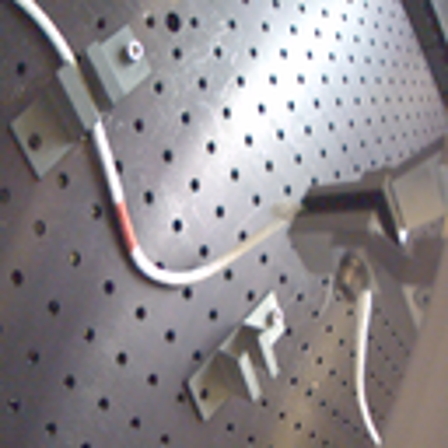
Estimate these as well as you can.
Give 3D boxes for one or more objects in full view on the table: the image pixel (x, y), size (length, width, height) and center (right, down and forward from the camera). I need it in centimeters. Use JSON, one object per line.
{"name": "gray metal bracket", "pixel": [47, 131], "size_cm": [8.5, 3.0, 2.3], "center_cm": [-7.8, -5.5, 19.2]}
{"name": "gray metal bracket", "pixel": [232, 369], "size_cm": [8.8, 3.5, 3.0], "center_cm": [1.8, 7.4, 25.6]}

